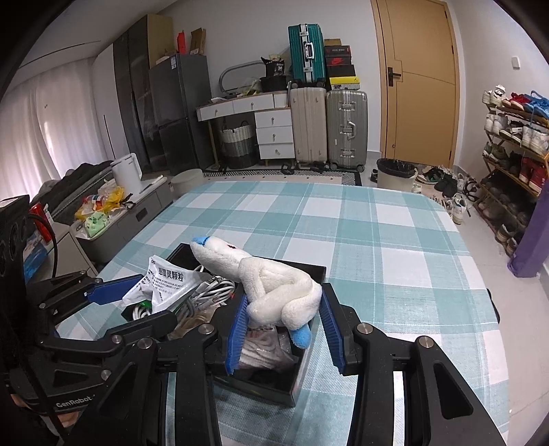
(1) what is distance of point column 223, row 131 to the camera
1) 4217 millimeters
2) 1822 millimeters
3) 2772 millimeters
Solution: 2
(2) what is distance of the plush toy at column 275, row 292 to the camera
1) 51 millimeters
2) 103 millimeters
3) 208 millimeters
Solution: 2
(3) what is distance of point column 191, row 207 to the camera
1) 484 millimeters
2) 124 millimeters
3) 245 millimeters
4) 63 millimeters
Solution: 1
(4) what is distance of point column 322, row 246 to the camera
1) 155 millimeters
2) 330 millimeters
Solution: 2
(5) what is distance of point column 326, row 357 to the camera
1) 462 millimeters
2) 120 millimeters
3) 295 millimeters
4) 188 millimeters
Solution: 4
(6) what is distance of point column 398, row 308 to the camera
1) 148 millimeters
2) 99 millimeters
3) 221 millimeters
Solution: 3
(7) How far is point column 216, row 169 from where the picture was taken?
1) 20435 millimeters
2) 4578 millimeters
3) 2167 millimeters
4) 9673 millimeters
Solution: 3
